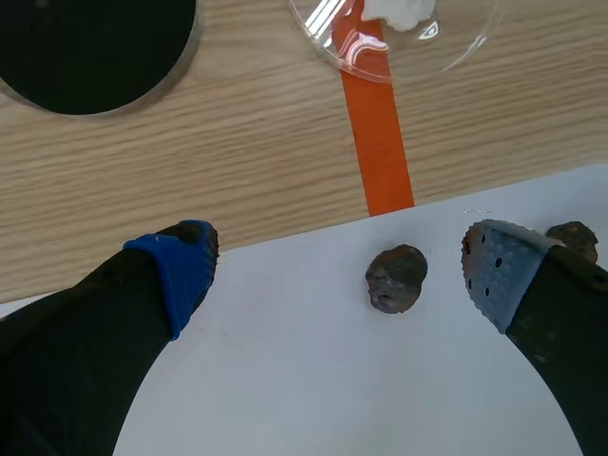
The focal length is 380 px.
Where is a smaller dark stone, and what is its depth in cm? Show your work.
Location: (395, 275)
Endpoints: (384, 312), (405, 245)
Size in pixels = √((405 - 384)² + (312 - 245)²) = 70 px
Real size ≈ 3.0 cm
Depth = focal length · real size / size in pixels = 380 · 3.0 / 70 = 16.3 cm
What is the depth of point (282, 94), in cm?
15.6
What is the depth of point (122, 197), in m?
0.15
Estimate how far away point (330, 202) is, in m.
0.16
